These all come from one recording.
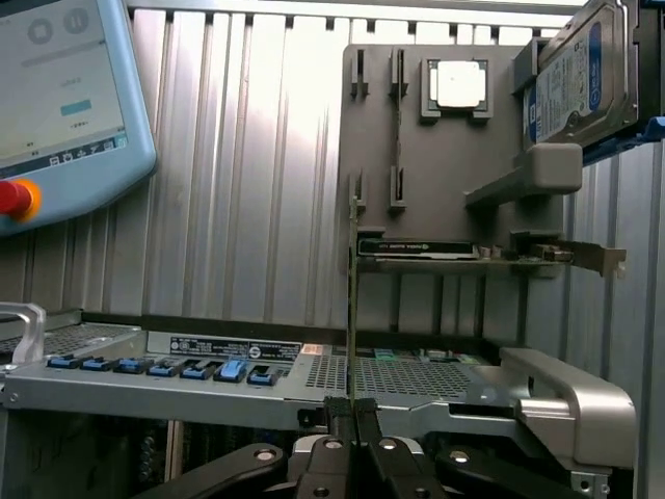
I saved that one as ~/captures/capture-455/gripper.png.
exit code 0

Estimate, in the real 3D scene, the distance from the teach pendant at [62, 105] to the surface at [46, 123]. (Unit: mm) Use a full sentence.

The Euclidean distance from the teach pendant at [62, 105] to the surface at [46, 123] measures 22 millimetres.

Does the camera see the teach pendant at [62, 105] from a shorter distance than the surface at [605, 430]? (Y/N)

N

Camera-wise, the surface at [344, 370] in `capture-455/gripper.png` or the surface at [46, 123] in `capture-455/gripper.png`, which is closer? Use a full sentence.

The nearer to the camera, of the surface at [344, 370] in `capture-455/gripper.png` and the surface at [46, 123] in `capture-455/gripper.png`, is the surface at [344, 370] in `capture-455/gripper.png`.

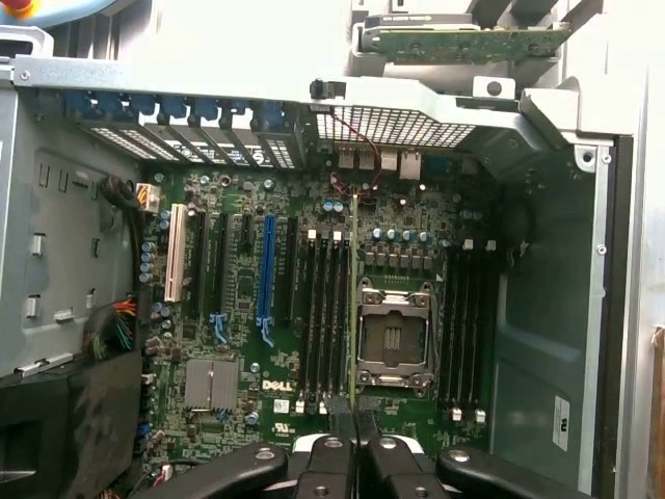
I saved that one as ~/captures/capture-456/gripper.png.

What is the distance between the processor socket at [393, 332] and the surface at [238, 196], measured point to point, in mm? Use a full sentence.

A string stretched from the processor socket at [393, 332] to the surface at [238, 196] would measure 185 millimetres.

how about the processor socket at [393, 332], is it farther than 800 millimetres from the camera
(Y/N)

N

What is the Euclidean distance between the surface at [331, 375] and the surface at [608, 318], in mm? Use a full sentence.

distance from the surface at [331, 375] to the surface at [608, 318] is roughly 220 millimetres

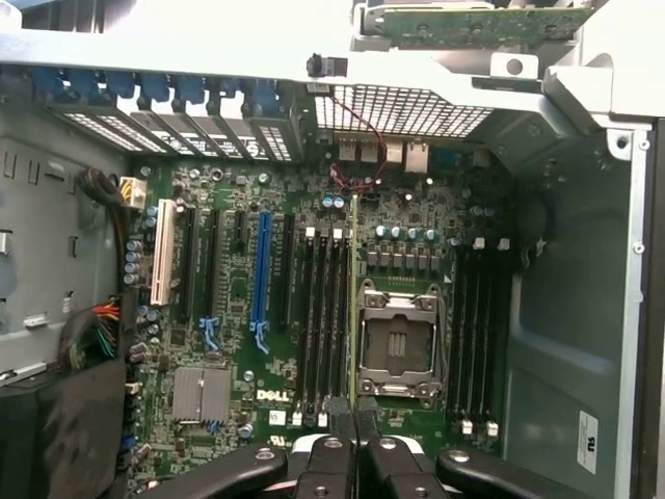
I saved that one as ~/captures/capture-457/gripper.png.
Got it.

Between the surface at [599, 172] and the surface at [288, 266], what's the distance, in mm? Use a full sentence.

The actual distance between the surface at [599, 172] and the surface at [288, 266] is close to 223 millimetres.

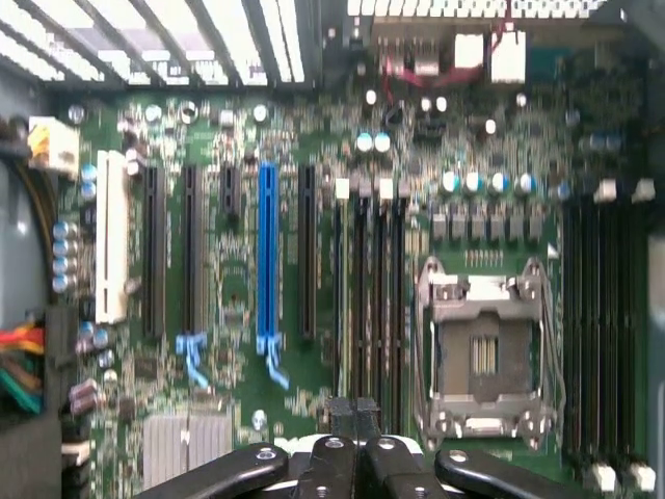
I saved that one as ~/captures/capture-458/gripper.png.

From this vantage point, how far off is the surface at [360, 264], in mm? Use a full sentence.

The z-distance from the camera to the surface at [360, 264] is 220 millimetres.

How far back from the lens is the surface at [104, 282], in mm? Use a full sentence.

The surface at [104, 282] lies at roughly 206 millimetres from the camera.

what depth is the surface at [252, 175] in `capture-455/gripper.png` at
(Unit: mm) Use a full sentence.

The estimated depth of the surface at [252, 175] in `capture-455/gripper.png` from the camera is 391 millimetres.

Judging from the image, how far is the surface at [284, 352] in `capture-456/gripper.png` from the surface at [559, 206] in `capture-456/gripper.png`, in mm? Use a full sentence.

The distance separating the surface at [284, 352] in `capture-456/gripper.png` and the surface at [559, 206] in `capture-456/gripper.png` is roughly 247 millimetres.

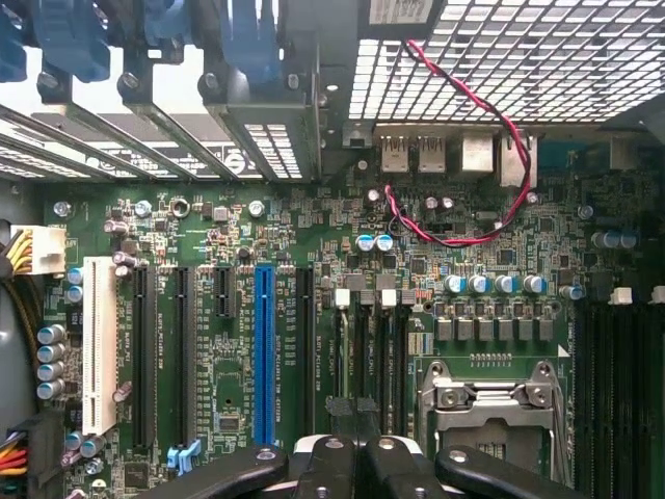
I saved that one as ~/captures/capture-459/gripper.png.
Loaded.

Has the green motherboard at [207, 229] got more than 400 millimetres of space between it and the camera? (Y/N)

N

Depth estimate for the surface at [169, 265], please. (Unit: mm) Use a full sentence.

The distance from the camera to the surface at [169, 265] is 210 millimetres.

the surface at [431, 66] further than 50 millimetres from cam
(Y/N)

Y

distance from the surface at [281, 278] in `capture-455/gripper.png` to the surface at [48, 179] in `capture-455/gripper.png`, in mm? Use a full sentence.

The surface at [281, 278] in `capture-455/gripper.png` and the surface at [48, 179] in `capture-455/gripper.png` are 221 millimetres apart.

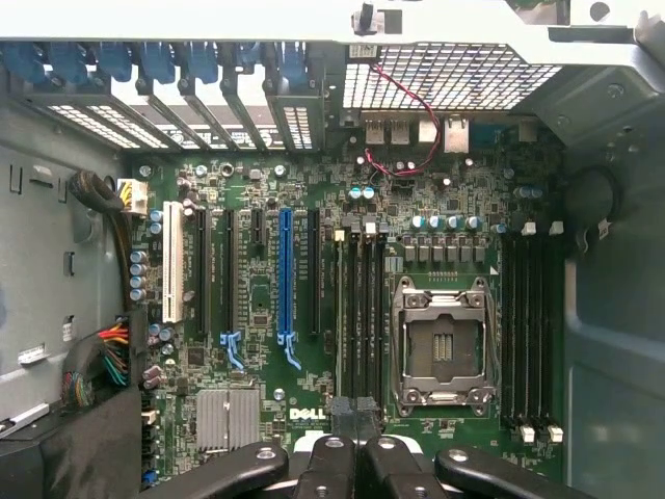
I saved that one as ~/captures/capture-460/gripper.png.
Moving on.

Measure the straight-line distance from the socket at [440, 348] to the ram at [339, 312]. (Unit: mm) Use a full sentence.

The real-world distance between the socket at [440, 348] and the ram at [339, 312] is approximately 79 millimetres.

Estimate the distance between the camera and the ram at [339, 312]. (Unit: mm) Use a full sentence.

From the viewpoint of this photo, the ram at [339, 312] is 300 millimetres away.

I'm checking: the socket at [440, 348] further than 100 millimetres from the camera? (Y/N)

Y

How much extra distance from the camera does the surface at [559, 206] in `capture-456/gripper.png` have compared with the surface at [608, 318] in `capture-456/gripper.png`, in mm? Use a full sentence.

The depth gap between the surface at [608, 318] in `capture-456/gripper.png` and the farther surface at [559, 206] in `capture-456/gripper.png` is 56 millimetres.

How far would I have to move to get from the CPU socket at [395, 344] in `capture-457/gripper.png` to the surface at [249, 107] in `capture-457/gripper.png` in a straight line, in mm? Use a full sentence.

The CPU socket at [395, 344] in `capture-457/gripper.png` and the surface at [249, 107] in `capture-457/gripper.png` sit about 213 millimetres from each other.

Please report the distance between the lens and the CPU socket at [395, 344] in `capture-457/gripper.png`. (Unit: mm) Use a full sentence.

The picture puts the CPU socket at [395, 344] in `capture-457/gripper.png` at a depth of 336 millimetres.

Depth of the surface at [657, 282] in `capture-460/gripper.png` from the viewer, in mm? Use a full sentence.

Along the camera's viewing axis, the surface at [657, 282] in `capture-460/gripper.png` is 224 millimetres out.

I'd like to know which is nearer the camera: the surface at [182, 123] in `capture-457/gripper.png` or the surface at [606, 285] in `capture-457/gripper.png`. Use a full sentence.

Between the surface at [182, 123] in `capture-457/gripper.png` and the surface at [606, 285] in `capture-457/gripper.png`, the lens is nearest to the surface at [606, 285] in `capture-457/gripper.png`.

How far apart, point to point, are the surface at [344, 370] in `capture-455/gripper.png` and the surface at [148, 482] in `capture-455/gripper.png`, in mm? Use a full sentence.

The direct distance between the surface at [344, 370] in `capture-455/gripper.png` and the surface at [148, 482] in `capture-455/gripper.png` works out to 227 millimetres.

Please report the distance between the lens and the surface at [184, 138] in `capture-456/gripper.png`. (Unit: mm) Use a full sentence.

Relative to the camera, the surface at [184, 138] in `capture-456/gripper.png` sits at a depth of 293 millimetres.

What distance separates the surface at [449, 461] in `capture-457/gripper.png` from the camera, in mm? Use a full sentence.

From the lens, the surface at [449, 461] in `capture-457/gripper.png` is about 100 millimetres away.

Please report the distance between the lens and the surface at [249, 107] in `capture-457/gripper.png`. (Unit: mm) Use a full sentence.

The surface at [249, 107] in `capture-457/gripper.png` lies at roughly 234 millimetres from the camera.

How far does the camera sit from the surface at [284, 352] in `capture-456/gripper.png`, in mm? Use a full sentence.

Relative to the camera, the surface at [284, 352] in `capture-456/gripper.png` sits at a depth of 365 millimetres.

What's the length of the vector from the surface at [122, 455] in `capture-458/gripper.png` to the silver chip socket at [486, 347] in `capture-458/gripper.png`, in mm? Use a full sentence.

Measured in 3D, the distance from the surface at [122, 455] in `capture-458/gripper.png` to the silver chip socket at [486, 347] in `capture-458/gripper.png` is 205 millimetres.

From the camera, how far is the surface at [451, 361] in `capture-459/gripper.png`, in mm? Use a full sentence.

Looking through the camera, the surface at [451, 361] in `capture-459/gripper.png` is about 211 millimetres away.

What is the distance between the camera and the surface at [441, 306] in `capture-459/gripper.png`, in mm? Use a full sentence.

The camera's distance to the surface at [441, 306] in `capture-459/gripper.png` comes out to 211 millimetres.

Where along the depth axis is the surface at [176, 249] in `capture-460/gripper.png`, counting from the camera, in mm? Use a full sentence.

The depth at the surface at [176, 249] in `capture-460/gripper.png` is 293 millimetres.

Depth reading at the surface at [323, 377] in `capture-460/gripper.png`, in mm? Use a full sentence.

Measured from the camera, the surface at [323, 377] in `capture-460/gripper.png` is 303 millimetres away.

